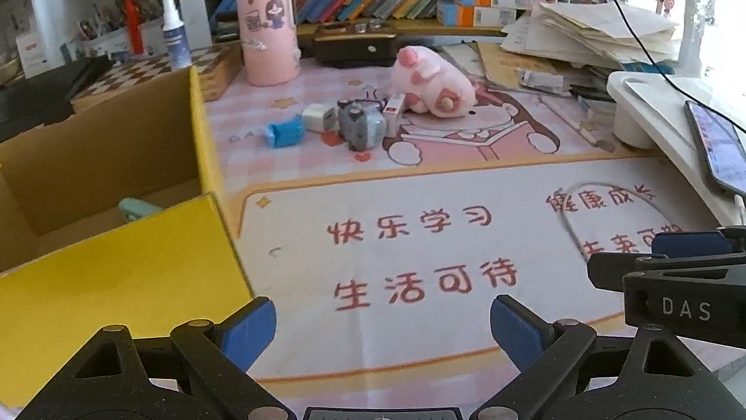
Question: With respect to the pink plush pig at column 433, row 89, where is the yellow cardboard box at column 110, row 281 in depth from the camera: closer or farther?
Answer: Closer

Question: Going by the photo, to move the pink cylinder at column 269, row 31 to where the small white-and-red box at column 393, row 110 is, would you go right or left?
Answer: Right

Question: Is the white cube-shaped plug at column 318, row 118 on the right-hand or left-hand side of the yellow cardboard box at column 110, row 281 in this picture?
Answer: Right

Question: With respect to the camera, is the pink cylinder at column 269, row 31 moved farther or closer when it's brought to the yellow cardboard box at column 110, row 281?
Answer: Closer

